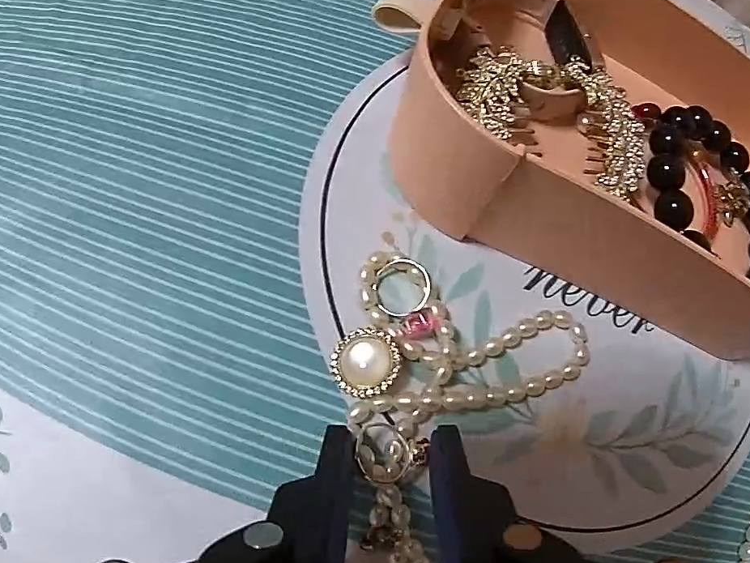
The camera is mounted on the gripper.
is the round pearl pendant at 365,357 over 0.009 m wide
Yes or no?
yes
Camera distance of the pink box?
The distance between the camera and the pink box comes out to 0.126 m.
